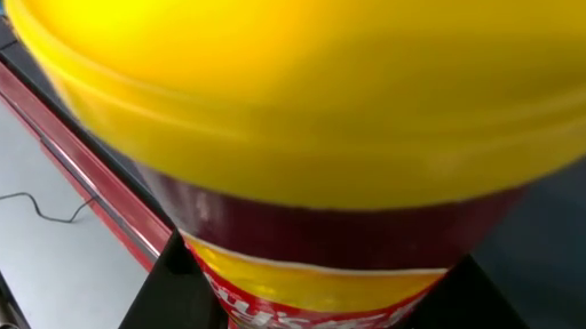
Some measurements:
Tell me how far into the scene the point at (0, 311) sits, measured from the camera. It's 44.3cm away.
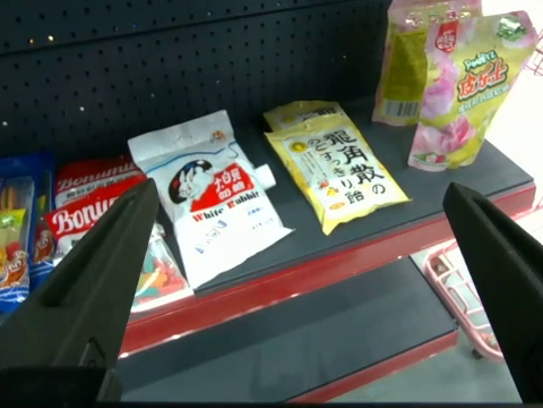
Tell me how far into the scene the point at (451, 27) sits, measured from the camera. It's 44.7cm away.
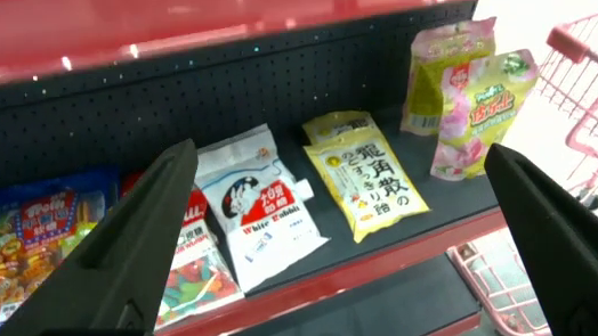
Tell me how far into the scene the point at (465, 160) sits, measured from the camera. It's 58.0cm away.
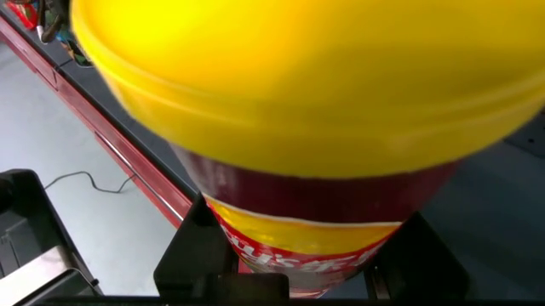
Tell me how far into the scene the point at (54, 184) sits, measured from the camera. It's 139.9cm away.
